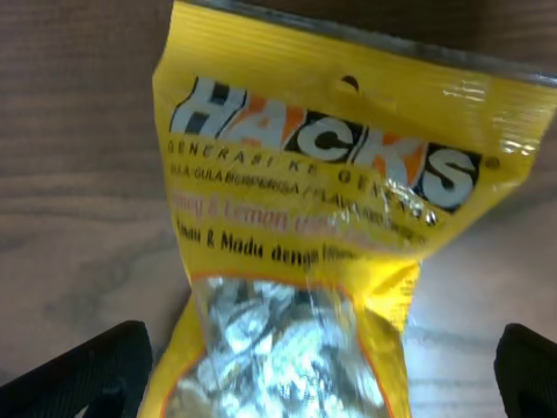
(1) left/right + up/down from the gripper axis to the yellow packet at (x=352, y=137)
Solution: 0.9cm to the right / 4.6cm up
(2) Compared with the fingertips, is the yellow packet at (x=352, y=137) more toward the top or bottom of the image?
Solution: top
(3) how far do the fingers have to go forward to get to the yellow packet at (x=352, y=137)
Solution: roughly 2.6cm
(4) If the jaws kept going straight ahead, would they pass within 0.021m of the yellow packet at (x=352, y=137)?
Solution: no
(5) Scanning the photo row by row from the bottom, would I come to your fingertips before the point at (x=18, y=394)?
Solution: no
